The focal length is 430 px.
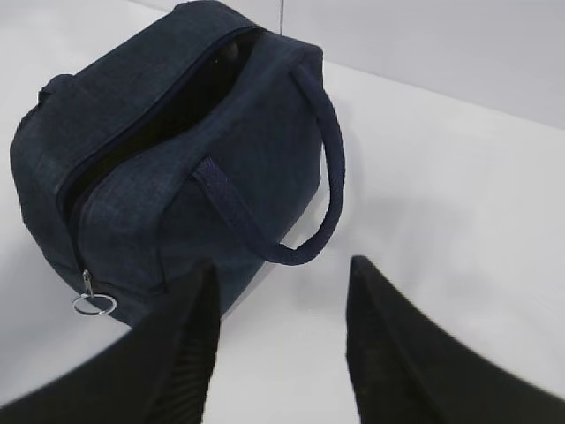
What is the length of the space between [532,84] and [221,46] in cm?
40.5

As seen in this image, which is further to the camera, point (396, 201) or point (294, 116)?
point (396, 201)

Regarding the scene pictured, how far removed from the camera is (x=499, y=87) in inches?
21.36

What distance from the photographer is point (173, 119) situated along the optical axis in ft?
0.939

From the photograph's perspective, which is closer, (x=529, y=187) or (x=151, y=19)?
(x=529, y=187)

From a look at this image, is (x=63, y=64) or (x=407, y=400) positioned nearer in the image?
(x=407, y=400)

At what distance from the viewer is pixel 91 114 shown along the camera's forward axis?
0.266m

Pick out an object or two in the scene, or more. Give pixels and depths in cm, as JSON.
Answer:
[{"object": "lunch bag", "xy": [177, 150], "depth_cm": 25.1}]

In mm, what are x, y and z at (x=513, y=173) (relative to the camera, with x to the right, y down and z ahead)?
(259, -25, 494)

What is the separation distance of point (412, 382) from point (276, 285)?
0.343m

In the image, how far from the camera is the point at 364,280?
0.102 metres

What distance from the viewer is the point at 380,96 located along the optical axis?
586 millimetres

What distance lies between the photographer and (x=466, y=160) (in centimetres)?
50.8

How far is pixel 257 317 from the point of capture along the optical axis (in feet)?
1.256

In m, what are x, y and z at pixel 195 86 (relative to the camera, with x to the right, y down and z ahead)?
(-0.060, -0.075, 0.296)

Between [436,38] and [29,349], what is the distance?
1.781 feet

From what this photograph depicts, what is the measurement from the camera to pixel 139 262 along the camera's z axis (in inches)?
10.04

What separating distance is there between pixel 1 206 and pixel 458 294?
0.466m
